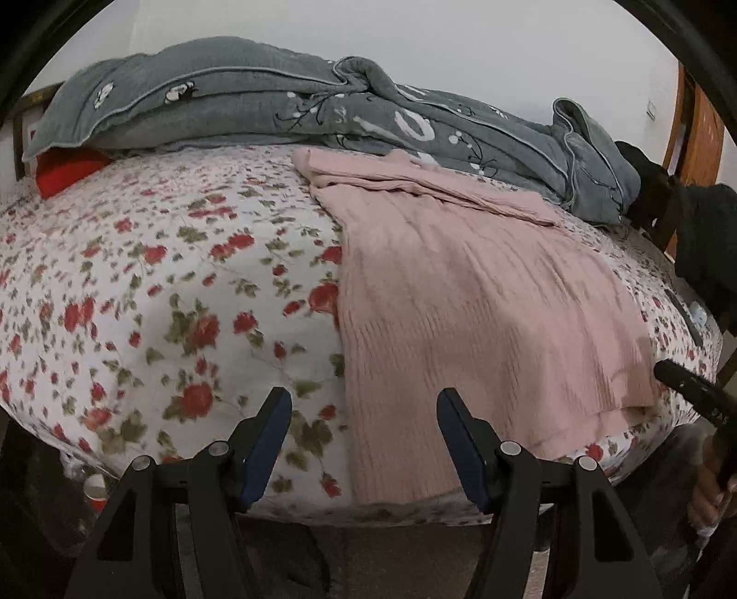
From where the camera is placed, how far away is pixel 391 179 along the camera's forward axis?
11.30 inches

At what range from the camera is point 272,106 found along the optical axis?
1.387ft

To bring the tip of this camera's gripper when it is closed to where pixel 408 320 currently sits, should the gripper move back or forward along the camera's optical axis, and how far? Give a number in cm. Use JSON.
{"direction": "forward", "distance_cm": 2.5}

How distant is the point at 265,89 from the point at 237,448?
2.014 feet

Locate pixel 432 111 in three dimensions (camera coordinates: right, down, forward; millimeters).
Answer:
(150, -457, 482)

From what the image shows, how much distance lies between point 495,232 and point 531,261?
1.82 inches

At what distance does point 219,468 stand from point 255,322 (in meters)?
0.094

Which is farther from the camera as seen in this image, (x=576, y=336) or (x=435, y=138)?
(x=435, y=138)

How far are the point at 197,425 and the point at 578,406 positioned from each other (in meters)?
0.236

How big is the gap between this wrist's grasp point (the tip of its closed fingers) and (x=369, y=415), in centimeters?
1.1

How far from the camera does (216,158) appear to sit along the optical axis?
0.380 meters

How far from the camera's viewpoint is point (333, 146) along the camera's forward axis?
1.707ft

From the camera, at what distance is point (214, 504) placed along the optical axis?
1.95 inches

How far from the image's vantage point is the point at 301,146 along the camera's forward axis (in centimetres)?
51.4

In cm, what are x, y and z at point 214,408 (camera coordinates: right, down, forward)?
(-7.6, 4.5, 12.6)

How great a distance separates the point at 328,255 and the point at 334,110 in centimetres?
46.0

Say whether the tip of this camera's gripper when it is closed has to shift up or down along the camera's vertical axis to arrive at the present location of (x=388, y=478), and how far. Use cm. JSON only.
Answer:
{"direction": "down", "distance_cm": 3.7}

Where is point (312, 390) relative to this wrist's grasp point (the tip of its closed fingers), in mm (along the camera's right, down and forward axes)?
(-26, 1, 9)

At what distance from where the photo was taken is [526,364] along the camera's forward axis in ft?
0.502

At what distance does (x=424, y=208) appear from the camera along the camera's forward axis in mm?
255

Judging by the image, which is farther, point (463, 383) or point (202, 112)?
point (202, 112)

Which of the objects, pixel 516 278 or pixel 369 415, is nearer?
pixel 369 415

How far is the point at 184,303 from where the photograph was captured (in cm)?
14.3

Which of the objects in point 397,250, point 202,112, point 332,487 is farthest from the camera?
point 202,112

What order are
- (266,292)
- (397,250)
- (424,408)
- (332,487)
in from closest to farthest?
(332,487) → (424,408) → (266,292) → (397,250)

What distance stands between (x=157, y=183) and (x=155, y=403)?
1.081ft

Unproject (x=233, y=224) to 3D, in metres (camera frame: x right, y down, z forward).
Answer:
(-0.102, -0.075, 0.195)
